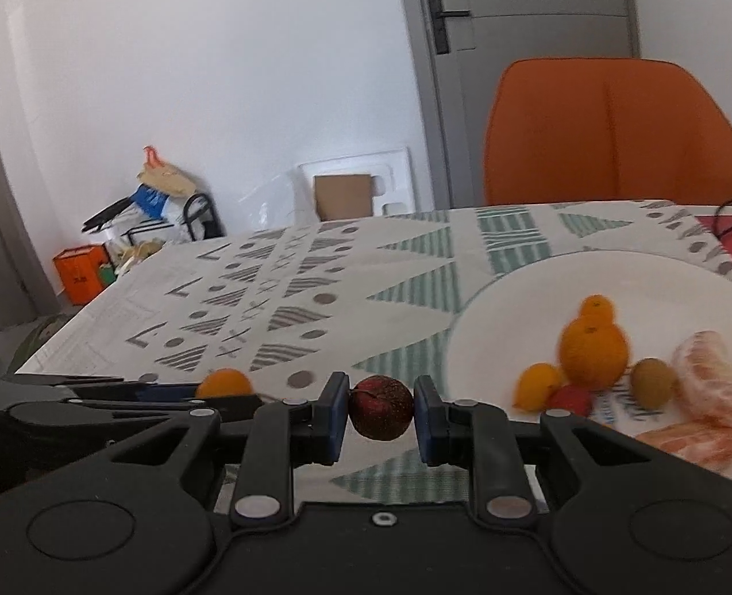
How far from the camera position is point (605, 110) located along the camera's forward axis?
587 millimetres

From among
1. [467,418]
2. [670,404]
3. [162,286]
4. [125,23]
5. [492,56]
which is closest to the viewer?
[467,418]

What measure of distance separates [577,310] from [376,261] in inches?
7.59

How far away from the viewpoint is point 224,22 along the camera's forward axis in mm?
1418

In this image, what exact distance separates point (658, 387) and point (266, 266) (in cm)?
36.9

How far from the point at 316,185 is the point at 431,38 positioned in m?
0.738

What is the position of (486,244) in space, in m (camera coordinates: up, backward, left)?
(0.047, -0.374, -0.109)

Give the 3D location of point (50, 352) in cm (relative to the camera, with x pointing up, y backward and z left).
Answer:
(-6.3, -37.2, 34.4)

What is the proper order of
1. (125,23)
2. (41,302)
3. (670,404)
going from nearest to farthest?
(670,404) → (125,23) → (41,302)

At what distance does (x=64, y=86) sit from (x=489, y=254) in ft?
7.881

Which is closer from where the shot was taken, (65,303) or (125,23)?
(125,23)

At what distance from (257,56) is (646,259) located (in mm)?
1677

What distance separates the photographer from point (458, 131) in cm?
150.2

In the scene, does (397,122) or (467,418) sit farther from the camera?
(397,122)

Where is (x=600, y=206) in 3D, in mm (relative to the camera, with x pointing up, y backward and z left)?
(97, -408, -253)

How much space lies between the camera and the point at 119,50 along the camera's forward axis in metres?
1.523

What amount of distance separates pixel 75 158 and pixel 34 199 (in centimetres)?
46.5

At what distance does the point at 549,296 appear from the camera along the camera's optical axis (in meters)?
0.255

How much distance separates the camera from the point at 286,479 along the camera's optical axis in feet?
0.216

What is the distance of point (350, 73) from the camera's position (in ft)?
4.829

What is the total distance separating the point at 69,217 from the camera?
2089 millimetres

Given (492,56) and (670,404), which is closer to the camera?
(670,404)

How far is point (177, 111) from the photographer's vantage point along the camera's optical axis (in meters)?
1.656
